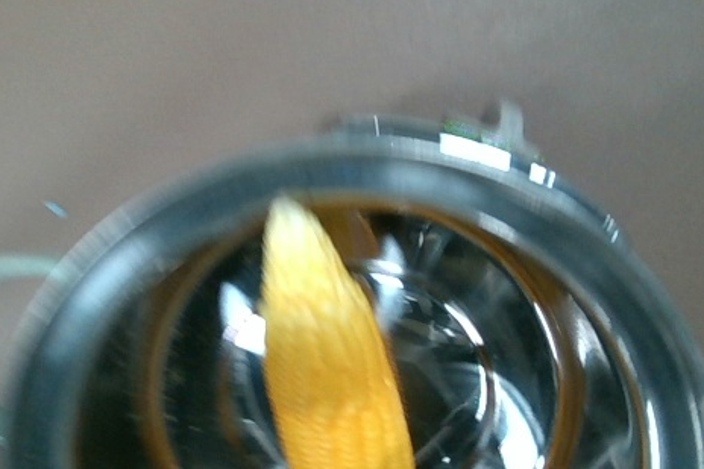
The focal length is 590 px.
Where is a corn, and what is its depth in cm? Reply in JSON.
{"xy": [337, 409], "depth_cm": 19.6}
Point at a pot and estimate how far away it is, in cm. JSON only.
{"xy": [648, 363], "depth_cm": 18.9}
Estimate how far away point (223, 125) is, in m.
0.30
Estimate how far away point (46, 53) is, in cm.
30.0
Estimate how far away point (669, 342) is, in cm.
18.5
